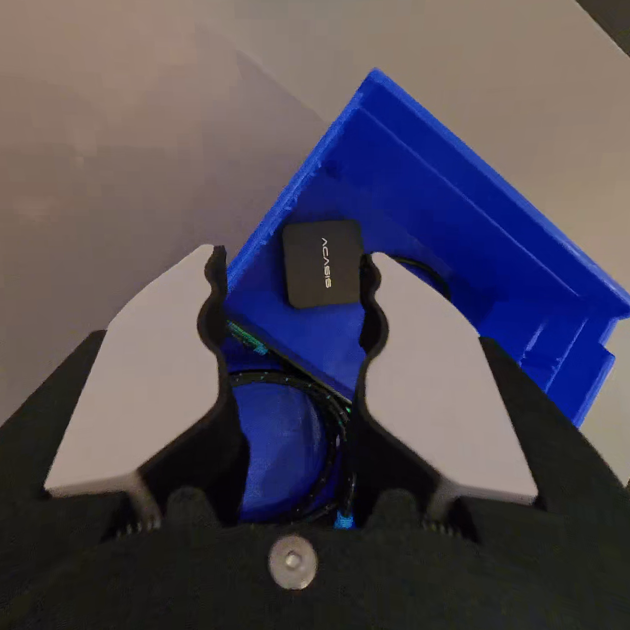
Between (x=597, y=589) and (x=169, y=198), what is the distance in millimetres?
275

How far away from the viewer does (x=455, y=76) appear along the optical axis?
31.9 centimetres

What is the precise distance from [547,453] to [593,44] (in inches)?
17.28

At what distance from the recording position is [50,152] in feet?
0.791

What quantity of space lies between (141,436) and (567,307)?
29.6 centimetres

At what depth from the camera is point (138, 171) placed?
0.257m

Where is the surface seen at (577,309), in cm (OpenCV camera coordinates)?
(17.3, -0.7, 28.0)

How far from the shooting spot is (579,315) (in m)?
0.277

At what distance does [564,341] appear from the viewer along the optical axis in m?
0.276

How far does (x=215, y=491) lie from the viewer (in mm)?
276

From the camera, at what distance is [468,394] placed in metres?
0.080

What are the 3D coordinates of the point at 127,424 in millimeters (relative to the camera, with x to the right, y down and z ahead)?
(-33, 18, 69)

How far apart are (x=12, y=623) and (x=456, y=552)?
0.052 meters

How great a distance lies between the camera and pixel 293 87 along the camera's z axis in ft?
0.927

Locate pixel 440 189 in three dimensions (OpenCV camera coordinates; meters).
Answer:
(0.074, -0.079, 0.244)

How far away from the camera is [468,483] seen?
0.066 meters
